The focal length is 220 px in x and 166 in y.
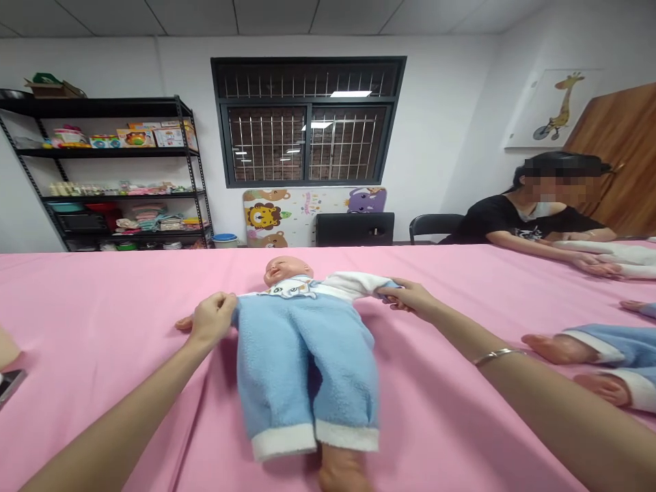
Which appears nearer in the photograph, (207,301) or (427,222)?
(207,301)

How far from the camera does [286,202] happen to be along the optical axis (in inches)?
87.87

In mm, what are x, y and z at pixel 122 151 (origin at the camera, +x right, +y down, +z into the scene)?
(-1835, -1153, 1572)

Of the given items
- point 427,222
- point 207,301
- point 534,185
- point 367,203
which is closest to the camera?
point 207,301

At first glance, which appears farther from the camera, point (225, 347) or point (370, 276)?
point (370, 276)

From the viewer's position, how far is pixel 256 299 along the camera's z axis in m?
0.35

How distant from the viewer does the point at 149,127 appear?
59.27 inches

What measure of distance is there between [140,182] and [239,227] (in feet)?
3.80

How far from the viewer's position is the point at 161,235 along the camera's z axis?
6.423 feet

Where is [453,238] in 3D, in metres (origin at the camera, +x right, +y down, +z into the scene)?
(0.724, -0.058, 1.562)

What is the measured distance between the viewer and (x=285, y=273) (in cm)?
47.4

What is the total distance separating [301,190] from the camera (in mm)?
2280

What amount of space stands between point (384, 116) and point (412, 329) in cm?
258.1

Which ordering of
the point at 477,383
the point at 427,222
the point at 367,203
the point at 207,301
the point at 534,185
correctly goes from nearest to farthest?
1. the point at 207,301
2. the point at 477,383
3. the point at 534,185
4. the point at 427,222
5. the point at 367,203

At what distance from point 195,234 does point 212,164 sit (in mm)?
953

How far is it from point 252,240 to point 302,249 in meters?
1.63

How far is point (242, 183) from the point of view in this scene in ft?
7.09

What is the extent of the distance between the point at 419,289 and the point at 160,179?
2.44 m

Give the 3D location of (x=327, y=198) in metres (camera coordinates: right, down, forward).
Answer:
(-0.023, -0.687, 2.445)

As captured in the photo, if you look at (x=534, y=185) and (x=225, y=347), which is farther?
(x=534, y=185)

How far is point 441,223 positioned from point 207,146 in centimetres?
215.9

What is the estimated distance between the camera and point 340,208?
2.52 meters

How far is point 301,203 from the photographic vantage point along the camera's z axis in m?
2.32
